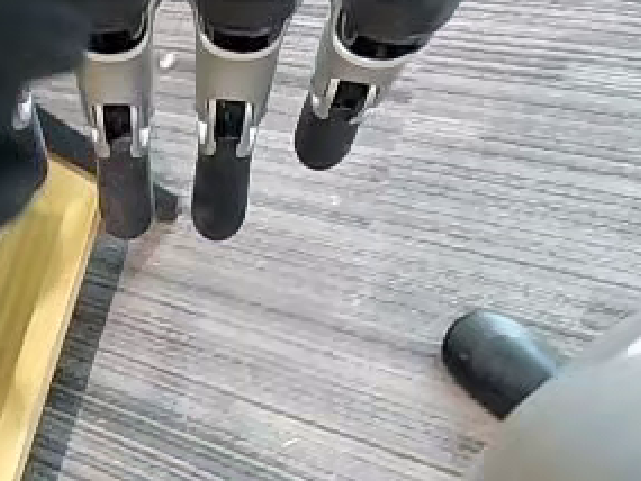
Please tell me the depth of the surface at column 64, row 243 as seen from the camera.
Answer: Approximately 54.3 cm.
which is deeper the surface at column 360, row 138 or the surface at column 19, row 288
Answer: The surface at column 360, row 138.
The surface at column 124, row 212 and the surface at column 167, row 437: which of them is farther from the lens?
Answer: The surface at column 167, row 437.
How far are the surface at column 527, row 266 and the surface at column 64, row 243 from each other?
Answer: Approximately 37.2 cm.
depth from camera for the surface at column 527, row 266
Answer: Approximately 58.0 cm.
